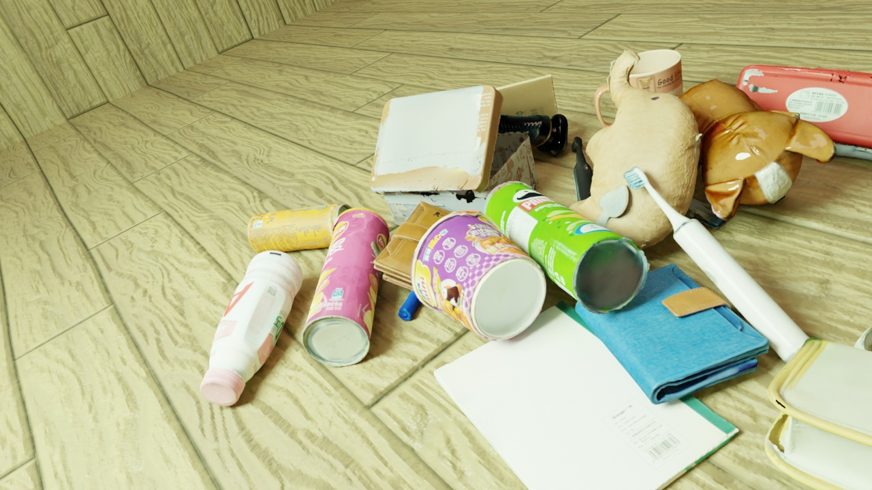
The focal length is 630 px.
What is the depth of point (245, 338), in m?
0.665
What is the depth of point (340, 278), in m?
0.673
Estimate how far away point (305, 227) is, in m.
0.836
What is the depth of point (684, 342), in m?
0.511
